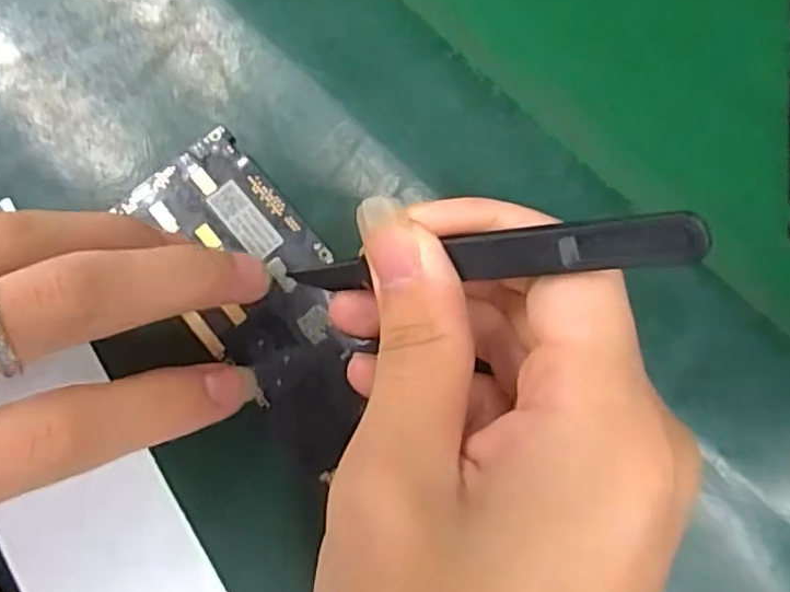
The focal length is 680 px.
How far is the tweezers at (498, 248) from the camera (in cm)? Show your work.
Edge pixels: (288, 273), (708, 237)
Physical span parallel to the image plane ~ 9.9 cm
Span in the image = sqrt((708 - 288)**2 + (273 - 237)**2) = 422 px
Distance = focal length * physical span / span in the image = 680 * 9.9 / 422 = 16.0 cm
